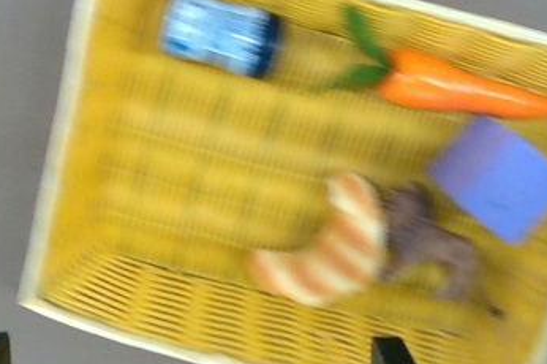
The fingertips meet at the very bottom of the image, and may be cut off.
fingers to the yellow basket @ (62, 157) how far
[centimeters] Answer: approximately 26.8 centimeters
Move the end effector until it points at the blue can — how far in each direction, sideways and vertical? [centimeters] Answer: right: 0.2 centimeters and up: 9.5 centimeters
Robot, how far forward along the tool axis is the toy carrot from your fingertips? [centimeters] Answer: approximately 28.2 centimeters
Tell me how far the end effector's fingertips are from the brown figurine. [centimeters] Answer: approximately 34.6 centimeters
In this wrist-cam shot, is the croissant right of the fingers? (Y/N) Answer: Y
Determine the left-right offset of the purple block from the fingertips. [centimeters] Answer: right: 19.7 centimeters
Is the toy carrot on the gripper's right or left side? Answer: right
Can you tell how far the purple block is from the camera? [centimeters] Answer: approximately 42.6 centimeters
